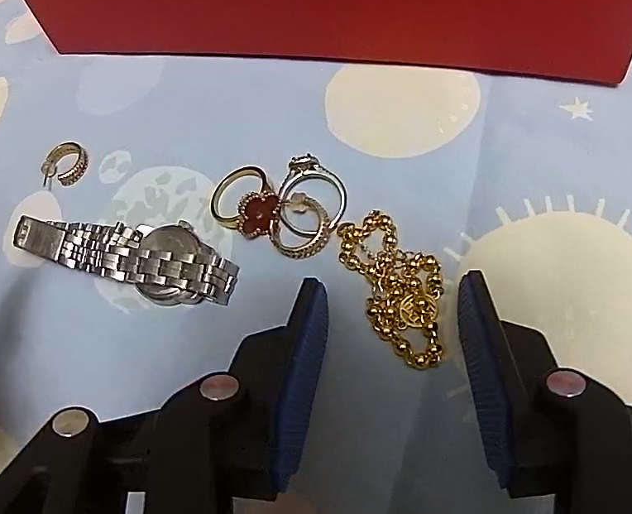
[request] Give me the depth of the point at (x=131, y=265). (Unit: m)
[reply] 0.145
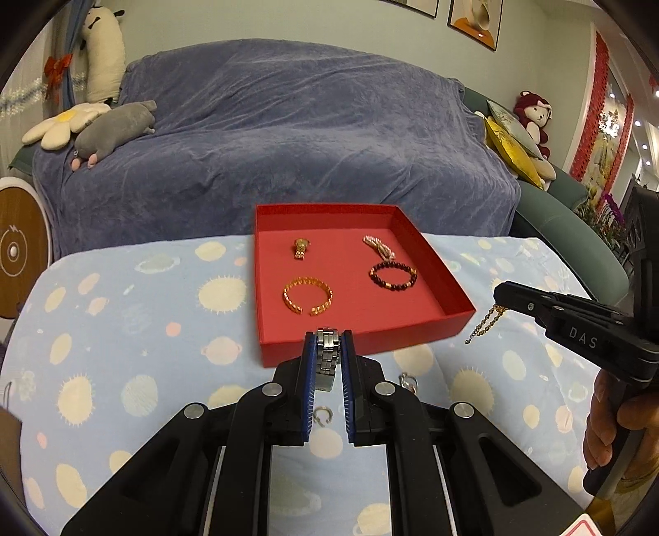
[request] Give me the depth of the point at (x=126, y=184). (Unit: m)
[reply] 0.609
